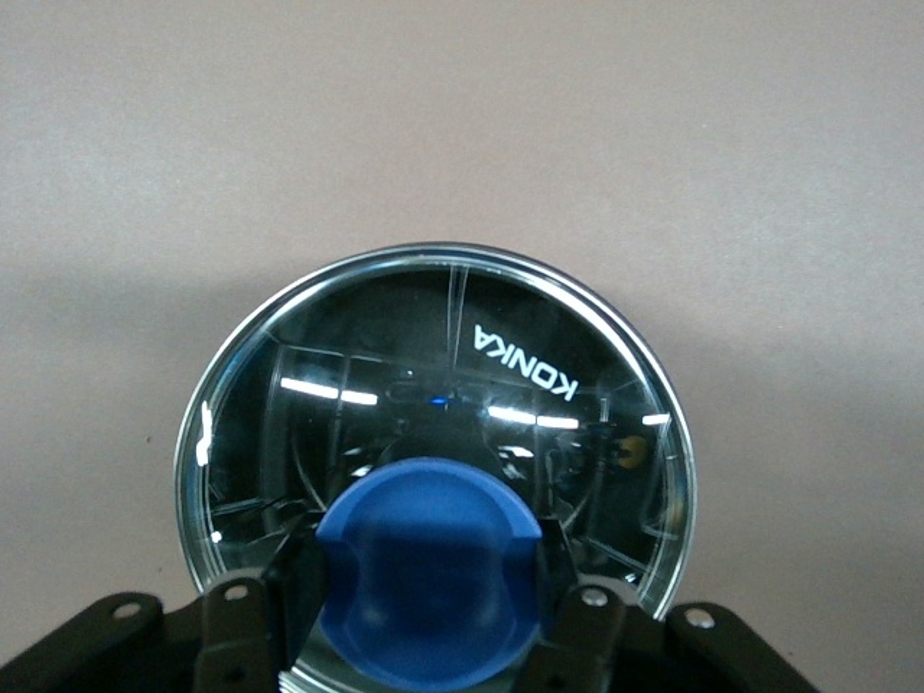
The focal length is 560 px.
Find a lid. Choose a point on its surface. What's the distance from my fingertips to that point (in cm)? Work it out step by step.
Where the fingertips would meet: at (431, 564), depth ≈ 16.4 cm
Lid: at (464, 354), depth ≈ 18.8 cm
Forward = object depth − fingertip depth = 18.8 − 16.4 = 2.4 cm
Right of the fingertips ≈ 1.0 cm
Down from the fingertips ≈ -6.2 cm
Distance = √(forward² + right² + down²) = √(2.4² + 1.0² + (-6.2)²) = 6.7 cm
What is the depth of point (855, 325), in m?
0.262
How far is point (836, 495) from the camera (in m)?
0.273
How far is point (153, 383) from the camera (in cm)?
26.7
